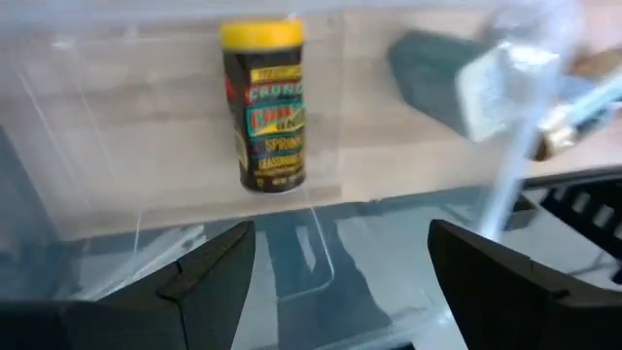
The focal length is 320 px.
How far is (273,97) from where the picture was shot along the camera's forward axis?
18.8 cm

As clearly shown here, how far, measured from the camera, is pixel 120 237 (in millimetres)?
265

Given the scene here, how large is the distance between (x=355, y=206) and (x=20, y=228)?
11.11 inches

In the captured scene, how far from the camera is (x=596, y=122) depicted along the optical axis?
26.9 cm

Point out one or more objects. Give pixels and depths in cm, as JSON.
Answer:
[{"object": "shaker", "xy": [264, 105], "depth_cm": 18.8}]

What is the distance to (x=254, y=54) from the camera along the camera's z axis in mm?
172

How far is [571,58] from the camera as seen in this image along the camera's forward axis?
0.299m

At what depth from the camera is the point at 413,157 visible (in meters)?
0.312

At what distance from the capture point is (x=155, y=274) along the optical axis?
6.9 centimetres

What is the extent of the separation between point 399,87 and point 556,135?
0.143 metres

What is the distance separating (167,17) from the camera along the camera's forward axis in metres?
0.193

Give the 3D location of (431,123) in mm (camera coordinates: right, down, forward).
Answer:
(110, -51, 295)

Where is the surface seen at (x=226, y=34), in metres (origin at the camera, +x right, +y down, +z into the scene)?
(-0.047, -0.078, 0.170)

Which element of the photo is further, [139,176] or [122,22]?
[139,176]

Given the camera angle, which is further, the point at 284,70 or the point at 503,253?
the point at 284,70

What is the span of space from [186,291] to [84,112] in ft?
0.677

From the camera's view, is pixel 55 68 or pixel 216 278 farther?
pixel 55 68

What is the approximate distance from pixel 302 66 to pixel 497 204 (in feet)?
0.844
